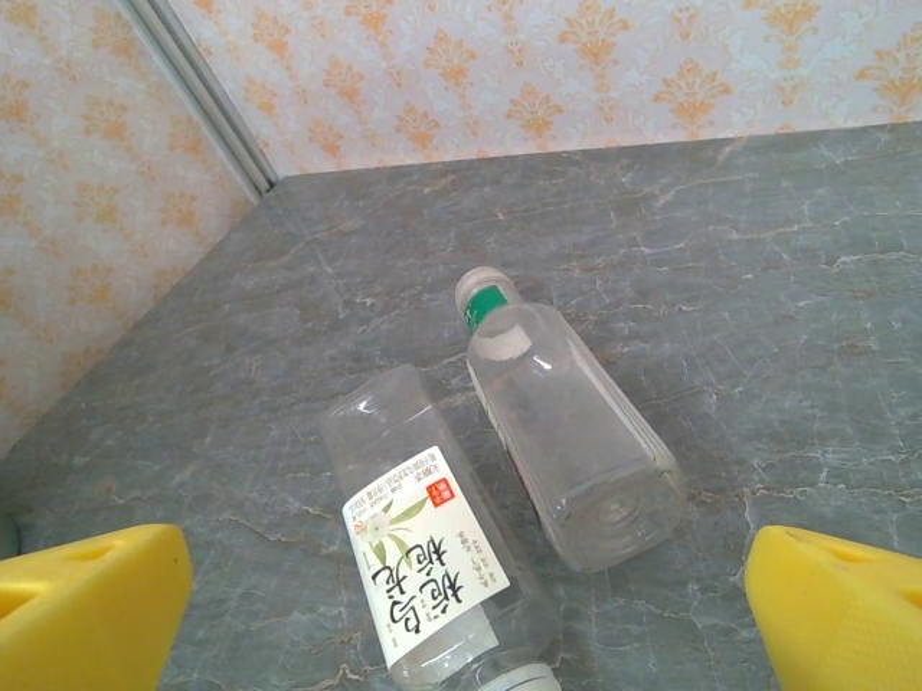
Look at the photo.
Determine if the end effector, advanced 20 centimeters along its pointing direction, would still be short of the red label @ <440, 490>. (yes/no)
no
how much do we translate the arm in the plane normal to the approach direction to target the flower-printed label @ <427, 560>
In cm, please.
left by 2 centimeters, then down by 11 centimeters
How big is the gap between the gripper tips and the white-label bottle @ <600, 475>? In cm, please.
13 centimeters
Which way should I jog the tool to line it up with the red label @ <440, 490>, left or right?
left
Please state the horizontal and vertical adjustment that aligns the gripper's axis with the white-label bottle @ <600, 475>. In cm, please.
right by 5 centimeters, then down by 7 centimeters
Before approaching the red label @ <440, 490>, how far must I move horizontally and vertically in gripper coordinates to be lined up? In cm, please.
left by 1 centimeter, then down by 10 centimeters
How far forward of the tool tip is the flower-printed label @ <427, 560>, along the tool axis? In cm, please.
10 centimeters
